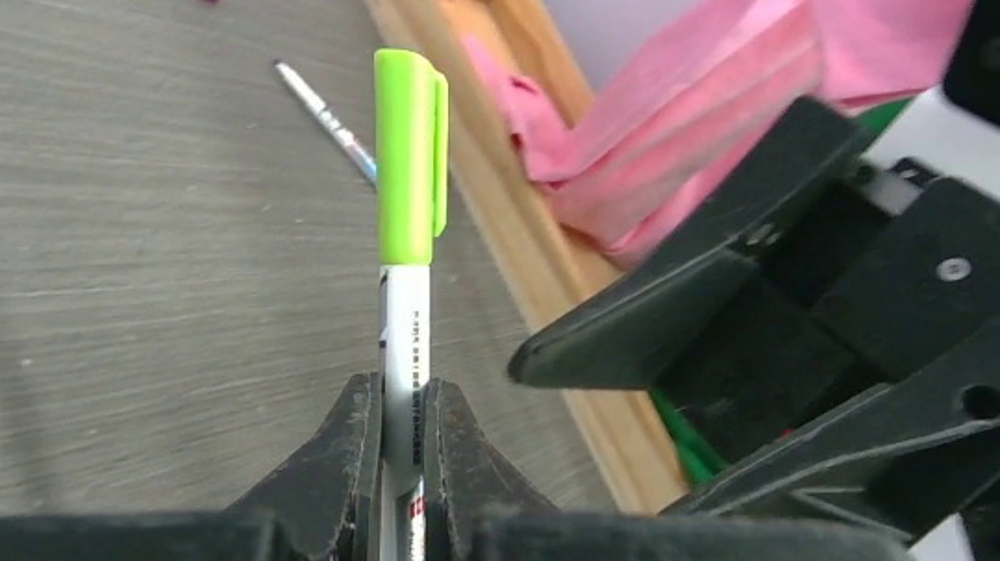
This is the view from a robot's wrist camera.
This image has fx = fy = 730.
[INFO] approx. length of the green cap at 410,87: 4 cm
[INFO] nearest pick (the pen at 293,80, the wooden rack at 421,6): the pen
[INFO] 3D distance between the wooden rack at 421,6 and the pen at 293,80: 15 cm
[INFO] range to the green cap at 410,87: 14 cm
